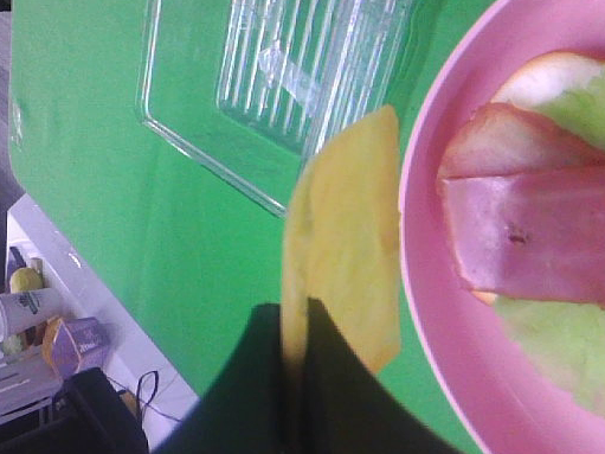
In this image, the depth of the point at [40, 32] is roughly 50.7cm.
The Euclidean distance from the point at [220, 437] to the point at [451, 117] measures 17.8cm.
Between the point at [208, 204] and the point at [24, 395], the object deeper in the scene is the point at [24, 395].
